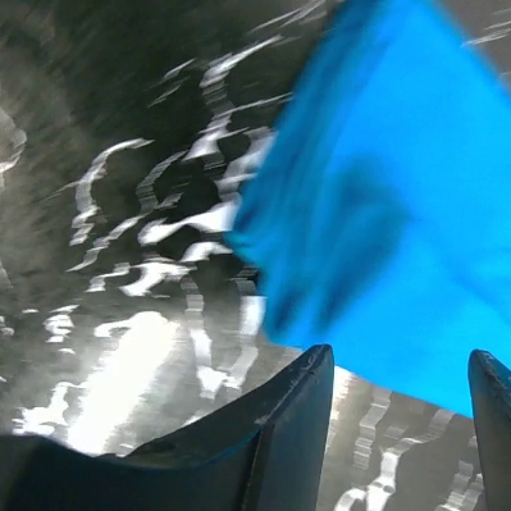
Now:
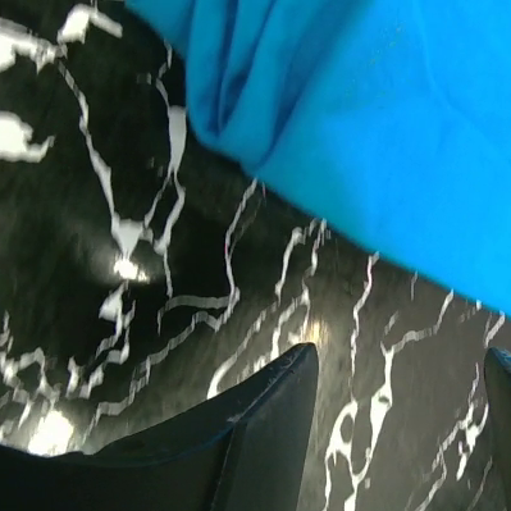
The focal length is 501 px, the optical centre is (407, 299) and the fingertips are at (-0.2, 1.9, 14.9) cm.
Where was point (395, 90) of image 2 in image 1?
[413, 266]
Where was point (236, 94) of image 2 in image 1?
[295, 303]
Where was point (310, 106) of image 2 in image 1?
[351, 297]
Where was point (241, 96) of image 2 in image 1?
[298, 304]
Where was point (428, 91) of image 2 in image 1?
[441, 265]
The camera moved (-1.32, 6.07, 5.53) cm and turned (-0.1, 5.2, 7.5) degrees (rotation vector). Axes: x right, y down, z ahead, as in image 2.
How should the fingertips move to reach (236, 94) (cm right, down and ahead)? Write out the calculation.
Same point in image 1: (295, 303)
Lens distortion: small
Corrected for the turn = (295, 303) rotated by (0.1, -5.2, -7.5) degrees = (248, 320)
Shift in y = 320 - 94 = 226 px
Pixels from centre = 320 - 299 = 21 px
Depth = (focal length * move down - pixels from centre * move ahead) / shift = (501 * 6.07 - 21 * 5.53) / 226 = (3041.07 - 116.13) / 226 = 2924.94 / 226 = 12.9 cm
Right of the camera = (x - centre x) * depth / focal length = (236 - 407) * 12.9 / 501 = -4.4 cm
Down from the camera = (y - centre y) * depth / focal length = (94 - 299) * 12.9 / 501 = -5.3 cm
Offset = (right, down, depth) - fingertips = (-4.4, -5.3, 12.9) - (-0.2, 1.9, 14.9) = (-4.2, -7.2, -2.0) cm
Would the fingertips close on that exact spot? no
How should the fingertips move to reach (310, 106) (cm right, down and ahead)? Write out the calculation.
Same point in image 1: (351, 297)
Lens distortion: small
Corrected for the turn = (351, 297) rotated by (0.1, -5.2, -7.5) degrees = (305, 307)
Shift in y = 307 - 106 = 201 px
Pixels from centre = 307 - 299 = 8 px
Depth = (focal length * move down - pixels from centre * move ahead) / shift = (501 * 6.07 - 8 * 5.53) / 201 = (3041.07 - 44.24) / 201 = 2996.83 / 201 = 14.9 cm
Right of the camera = (x - centre x) * depth / focal length = (310 - 407) * 14.9 / 501 = -2.9 cm
Down from the camera = (y - centre y) * depth / focal length = (106 - 299) * 14.9 / 501 = -5.7 cm
Offset = (right, down, depth) - fingertips = (-2.9, -5.7, 14.9) - (-0.2, 1.9, 14.9) = (-2.7, -7.6, 0.0) cm
Would the fingertips close on that exact spot? no
